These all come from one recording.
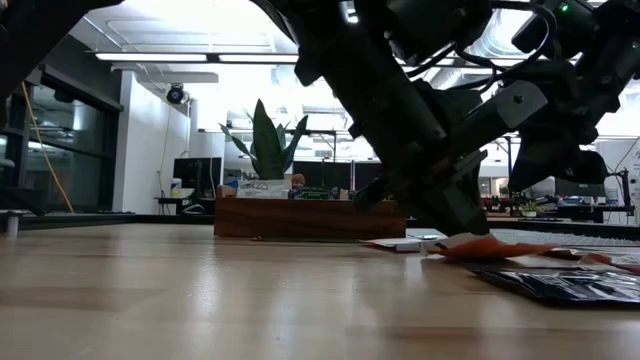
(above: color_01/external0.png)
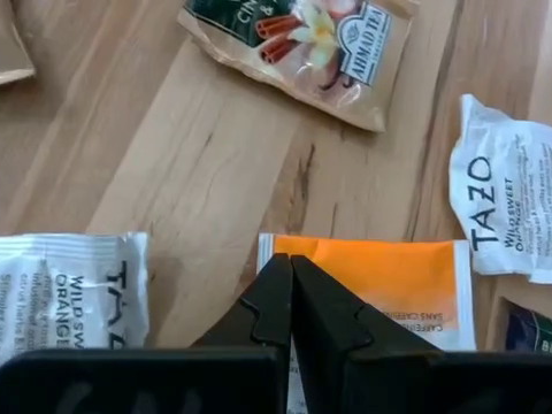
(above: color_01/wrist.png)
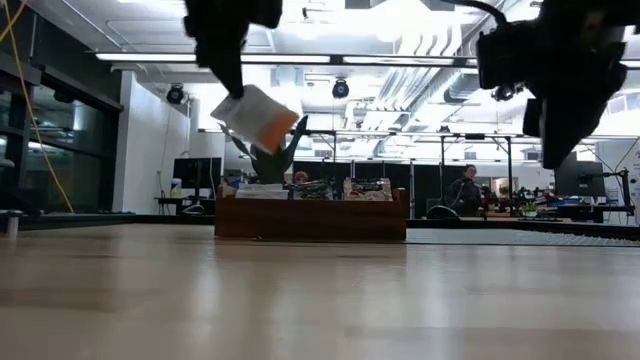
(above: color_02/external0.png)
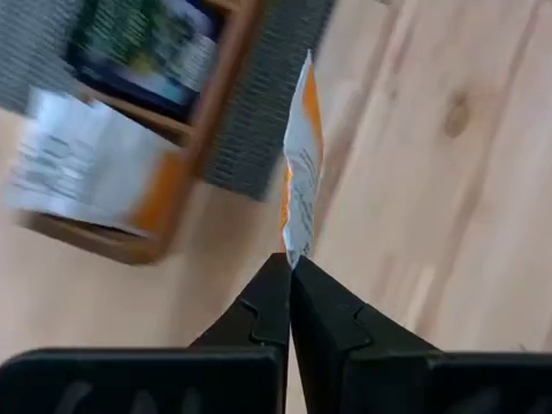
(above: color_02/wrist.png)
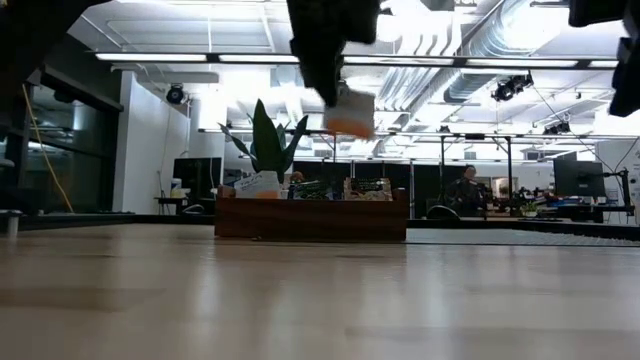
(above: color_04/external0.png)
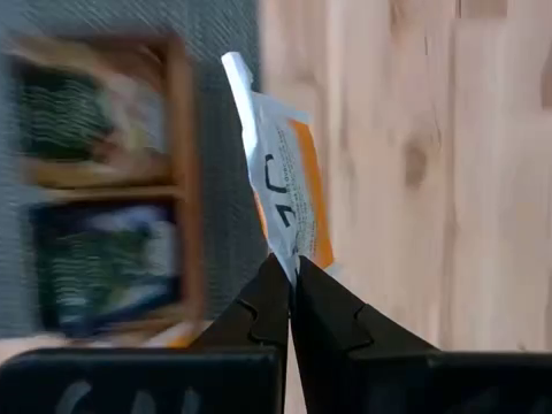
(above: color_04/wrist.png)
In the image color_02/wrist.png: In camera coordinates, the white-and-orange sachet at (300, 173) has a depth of 11.4 cm.
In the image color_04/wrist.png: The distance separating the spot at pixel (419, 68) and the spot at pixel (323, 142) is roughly 8.5 cm.
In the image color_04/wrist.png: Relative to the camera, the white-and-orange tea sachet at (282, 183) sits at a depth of 10.1 cm.
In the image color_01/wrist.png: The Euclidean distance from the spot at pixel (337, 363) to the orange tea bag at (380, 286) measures 5.6 cm.
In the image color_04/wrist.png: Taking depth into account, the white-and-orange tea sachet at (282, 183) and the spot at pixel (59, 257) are 14.1 cm apart.
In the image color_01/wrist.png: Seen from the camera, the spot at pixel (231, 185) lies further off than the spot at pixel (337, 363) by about 4.9 cm.
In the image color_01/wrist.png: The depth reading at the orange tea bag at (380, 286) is 11.5 cm.
